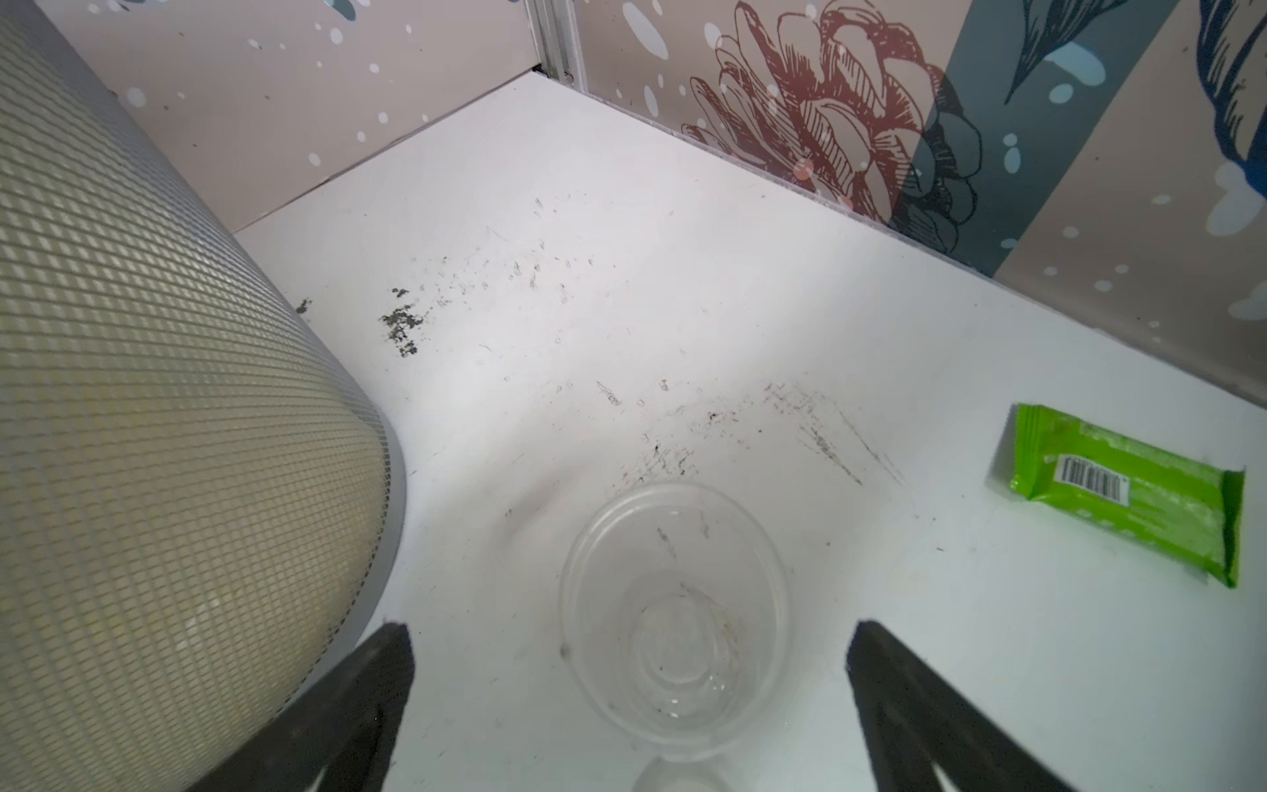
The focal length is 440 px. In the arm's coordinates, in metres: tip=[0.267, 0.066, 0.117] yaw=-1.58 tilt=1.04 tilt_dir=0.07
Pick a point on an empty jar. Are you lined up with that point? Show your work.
Empty jar: pixel (675, 604)
Spot straight below the gripper: (667, 672)
Gap right in the image: about 0.004 m
Gap up in the image: about 0.025 m
Image right, in the arm's axes = (cos(yaw), sin(yaw)) = (cos(-1.58), sin(-1.58)) = (-0.009, -1.000)
Image up, in the arm's axes = (-sin(yaw), cos(yaw)) = (1.000, -0.009)
Move = gap right * image right + gap up * image up = 0.004 * (-0.009, -1.000) + 0.025 * (1.000, -0.009) = (0.025, -0.004) m
Target = tip + move = (0.267, 0.066) + (0.025, -0.004) = (0.292, 0.062) m
Length of the move = sqrt(0.025^2 + (-0.004)^2) = 0.025 m
Lined up (within 0.02 m)? 0.025 >= 0.02, so no
